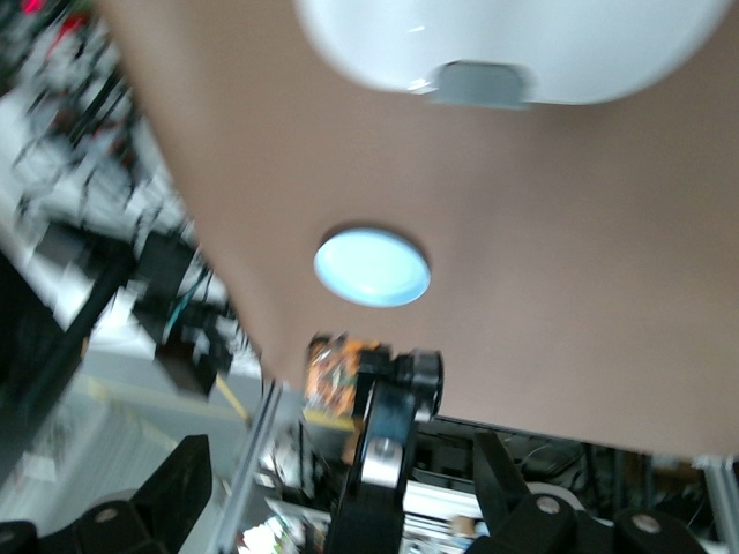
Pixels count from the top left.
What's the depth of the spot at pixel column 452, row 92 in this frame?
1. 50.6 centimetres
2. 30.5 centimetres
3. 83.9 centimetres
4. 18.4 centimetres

2

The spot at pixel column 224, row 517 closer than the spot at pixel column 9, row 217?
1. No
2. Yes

1

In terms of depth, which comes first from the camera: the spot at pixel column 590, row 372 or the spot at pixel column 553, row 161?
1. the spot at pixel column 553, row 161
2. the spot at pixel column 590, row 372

1

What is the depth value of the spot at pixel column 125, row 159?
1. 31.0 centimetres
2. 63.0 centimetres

2

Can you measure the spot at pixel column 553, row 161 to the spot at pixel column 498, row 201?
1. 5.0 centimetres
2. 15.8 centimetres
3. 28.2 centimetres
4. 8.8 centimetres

4

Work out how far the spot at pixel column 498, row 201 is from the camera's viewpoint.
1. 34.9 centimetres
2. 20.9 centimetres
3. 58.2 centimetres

3

